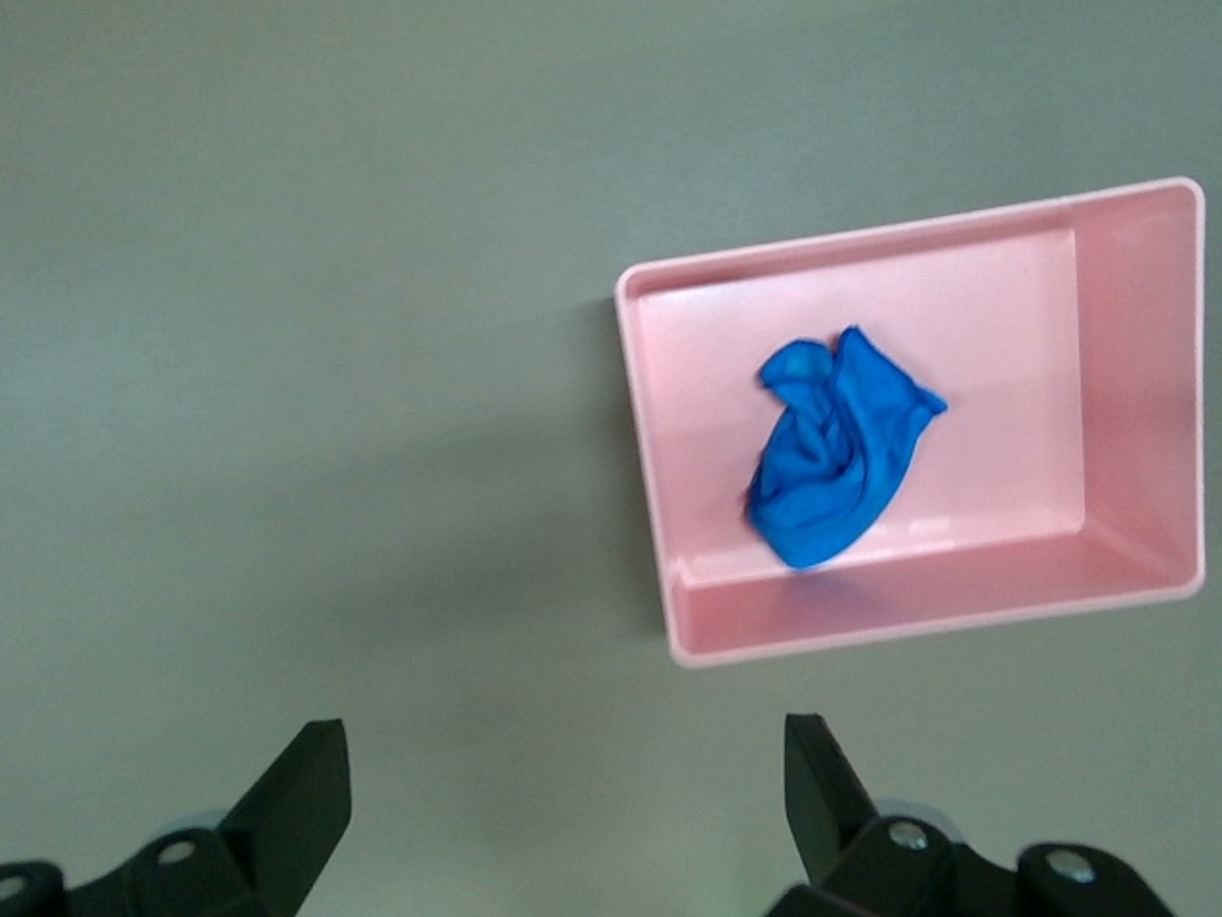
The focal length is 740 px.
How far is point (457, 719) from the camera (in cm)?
57.4
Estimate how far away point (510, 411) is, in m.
0.520
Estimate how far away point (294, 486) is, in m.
0.535
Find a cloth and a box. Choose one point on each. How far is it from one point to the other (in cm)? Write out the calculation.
Cloth: at (837, 453), depth ≈ 50.0 cm
Box: at (1045, 501), depth ≈ 52.9 cm
Offset in the image plane ≈ 16.4 cm
Depth offset = 52.9 - 50.0 = 2.9 cm
Distance = √(offset in the image plane² + depth offset²) = √(16.4² + 2.9²) = 16.7 cm
